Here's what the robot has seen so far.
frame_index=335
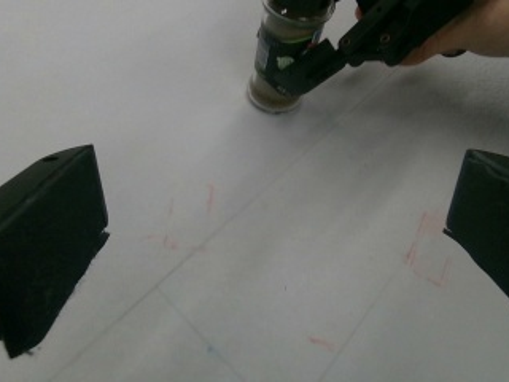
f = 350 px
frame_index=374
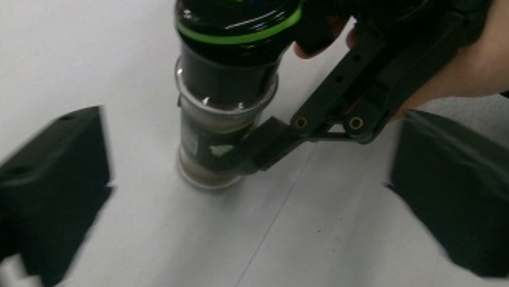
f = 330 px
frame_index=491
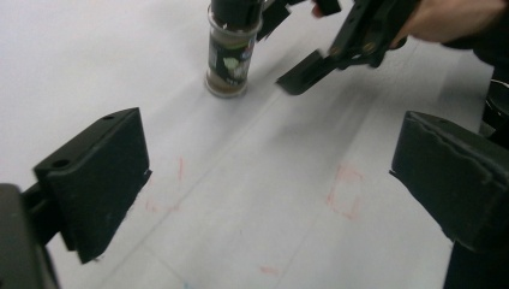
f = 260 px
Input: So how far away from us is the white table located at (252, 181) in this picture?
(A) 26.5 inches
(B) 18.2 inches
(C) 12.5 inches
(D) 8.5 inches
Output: (D)
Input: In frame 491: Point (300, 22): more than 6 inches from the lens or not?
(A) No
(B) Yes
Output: (B)
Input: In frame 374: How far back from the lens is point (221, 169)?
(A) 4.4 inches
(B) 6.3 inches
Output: (B)
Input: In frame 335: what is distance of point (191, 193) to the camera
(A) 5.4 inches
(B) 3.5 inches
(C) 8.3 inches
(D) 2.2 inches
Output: (C)
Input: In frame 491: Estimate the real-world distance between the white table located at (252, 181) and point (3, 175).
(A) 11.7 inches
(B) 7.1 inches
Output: (B)
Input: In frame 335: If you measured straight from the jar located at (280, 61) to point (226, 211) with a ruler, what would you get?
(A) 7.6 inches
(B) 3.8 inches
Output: (B)
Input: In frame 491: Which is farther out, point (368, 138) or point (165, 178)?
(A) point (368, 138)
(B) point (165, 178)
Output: (A)
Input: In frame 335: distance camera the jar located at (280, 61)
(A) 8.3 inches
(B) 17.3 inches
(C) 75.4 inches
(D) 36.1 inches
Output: (A)
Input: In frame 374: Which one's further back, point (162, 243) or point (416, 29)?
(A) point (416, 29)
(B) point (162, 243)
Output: (B)
